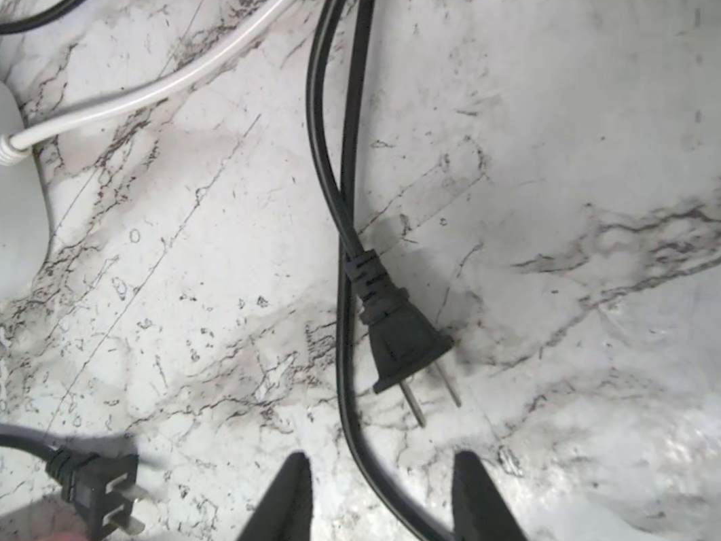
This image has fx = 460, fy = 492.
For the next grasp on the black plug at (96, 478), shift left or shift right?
Easy: left.

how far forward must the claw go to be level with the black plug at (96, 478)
Approx. 2 inches.

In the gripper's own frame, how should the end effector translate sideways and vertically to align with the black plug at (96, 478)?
The gripper should go 5 inches left and 3 inches down.

